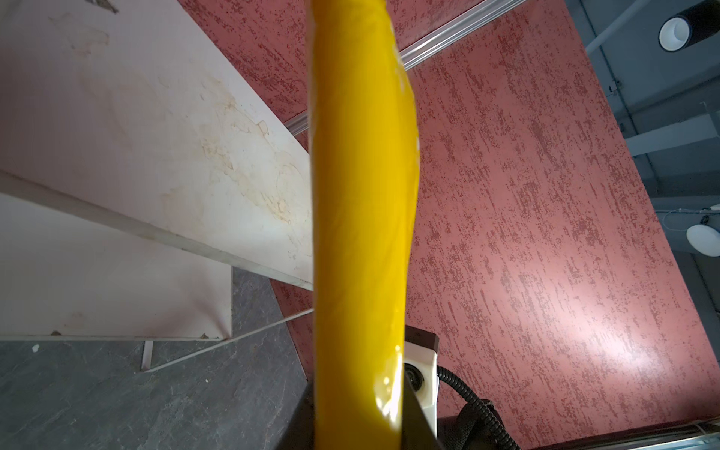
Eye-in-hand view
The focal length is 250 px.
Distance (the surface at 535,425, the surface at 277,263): 84 centimeters
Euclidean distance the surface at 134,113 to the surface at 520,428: 95 centimeters
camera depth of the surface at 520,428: 67 centimeters
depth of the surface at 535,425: 66 centimeters
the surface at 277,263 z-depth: 20 centimeters
